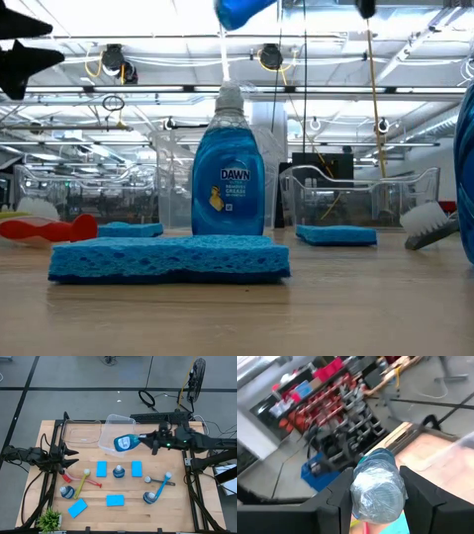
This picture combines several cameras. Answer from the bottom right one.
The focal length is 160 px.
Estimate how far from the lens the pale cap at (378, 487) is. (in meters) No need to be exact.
0.08 m
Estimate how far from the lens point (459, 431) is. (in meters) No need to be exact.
1.76 m
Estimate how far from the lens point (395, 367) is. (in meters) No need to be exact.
2.30 m
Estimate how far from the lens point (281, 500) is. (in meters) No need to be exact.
0.64 m
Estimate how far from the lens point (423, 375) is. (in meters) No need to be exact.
3.79 m
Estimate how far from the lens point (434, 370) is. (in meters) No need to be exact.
3.56 m
